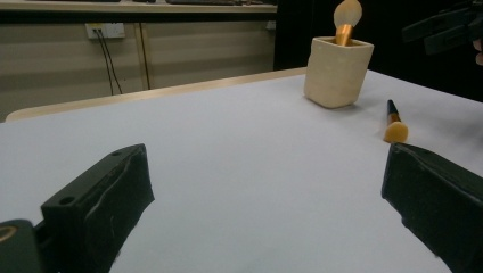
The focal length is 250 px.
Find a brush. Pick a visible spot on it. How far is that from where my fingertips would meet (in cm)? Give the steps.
Where the fingertips would meet: at (262, 153), depth ≈ 11.4 cm
Brush: at (348, 14), depth ≈ 40.1 cm
Ahead = object depth - fingertip depth = 40.1 - 11.4 = 28.7 cm
Right of the fingertips ≈ 16.4 cm
Down from the fingertips ≈ -20.8 cm
Straight-line distance = sqrt(ahead^2 + right^2 + down^2) = sqrt(28.7^2 + 16.4^2 + (-20.8)^2) = 39.1 cm
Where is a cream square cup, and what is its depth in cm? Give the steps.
Location: (337, 65)
Edge pixels: (330, 107), (342, 45)
Apparent size = sqrt((342 - 330)^2 + (107 - 45)^2) = 63 px
Real size ≈ 10.2 cm
Depth = focal length * real size / apparent size = 250 * 10.2 / 63 = 40.5 cm
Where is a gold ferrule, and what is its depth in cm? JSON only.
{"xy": [344, 29], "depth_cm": 40.5}
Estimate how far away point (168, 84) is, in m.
1.575
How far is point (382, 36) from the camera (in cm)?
102.9
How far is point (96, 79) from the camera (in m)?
1.311
